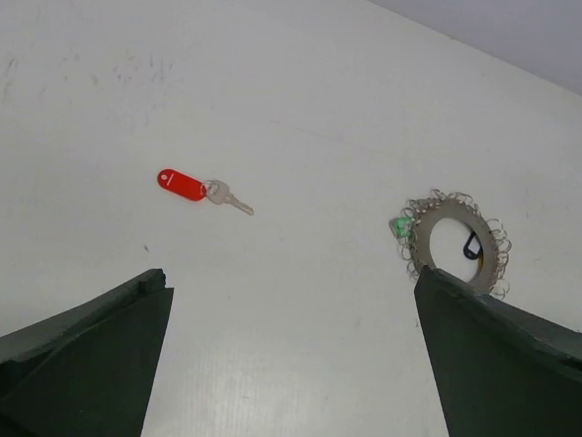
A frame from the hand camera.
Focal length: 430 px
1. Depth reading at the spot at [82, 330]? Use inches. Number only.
3.5
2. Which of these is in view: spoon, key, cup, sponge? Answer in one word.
Key
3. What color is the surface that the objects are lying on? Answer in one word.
White
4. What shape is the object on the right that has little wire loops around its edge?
It is a round ring with an open middle.
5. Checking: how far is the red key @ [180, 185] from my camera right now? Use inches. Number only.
16.8
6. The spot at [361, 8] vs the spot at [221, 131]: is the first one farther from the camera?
yep
